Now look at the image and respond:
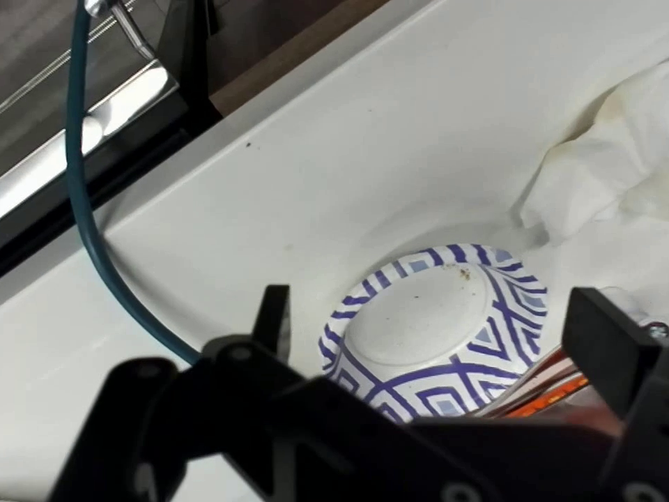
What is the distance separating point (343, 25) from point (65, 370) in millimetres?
261

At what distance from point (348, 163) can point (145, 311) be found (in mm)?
136

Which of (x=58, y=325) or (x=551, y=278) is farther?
(x=551, y=278)

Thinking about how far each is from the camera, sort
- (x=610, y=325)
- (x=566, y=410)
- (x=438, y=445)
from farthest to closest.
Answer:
(x=566, y=410)
(x=610, y=325)
(x=438, y=445)

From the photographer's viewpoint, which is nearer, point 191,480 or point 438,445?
point 438,445

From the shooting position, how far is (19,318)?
0.284 m

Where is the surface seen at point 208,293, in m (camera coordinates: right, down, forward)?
(-0.074, 0.025, 0.301)

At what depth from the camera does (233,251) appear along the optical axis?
0.950 feet

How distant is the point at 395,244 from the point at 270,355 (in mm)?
206

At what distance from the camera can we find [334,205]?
0.947 ft

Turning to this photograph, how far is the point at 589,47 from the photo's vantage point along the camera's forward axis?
0.271 m

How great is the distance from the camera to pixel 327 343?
0.328 meters

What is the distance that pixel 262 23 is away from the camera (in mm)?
350

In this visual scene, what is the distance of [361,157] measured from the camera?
277 millimetres

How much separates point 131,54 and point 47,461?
0.274 metres

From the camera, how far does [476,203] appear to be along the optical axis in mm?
310

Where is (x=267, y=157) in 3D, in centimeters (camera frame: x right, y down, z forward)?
(-3.5, -4.9, 26.5)

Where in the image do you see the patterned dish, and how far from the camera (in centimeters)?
(417, 320), 34.9 centimeters
